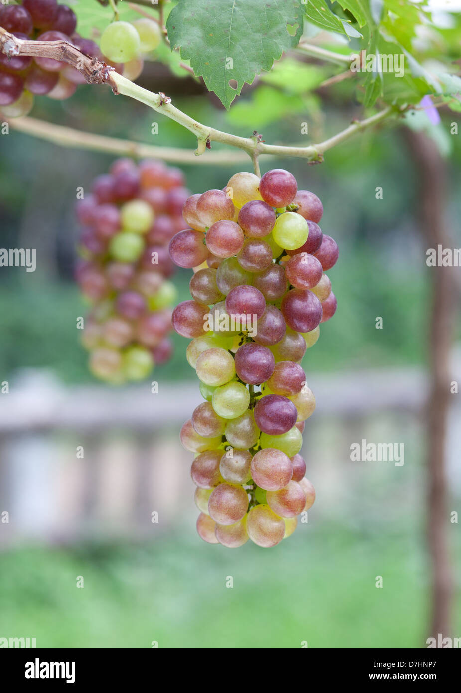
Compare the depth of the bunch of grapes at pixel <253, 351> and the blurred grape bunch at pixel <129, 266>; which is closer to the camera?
The bunch of grapes.
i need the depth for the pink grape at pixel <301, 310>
16.1 in.
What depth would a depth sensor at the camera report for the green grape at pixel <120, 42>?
17.3 in.
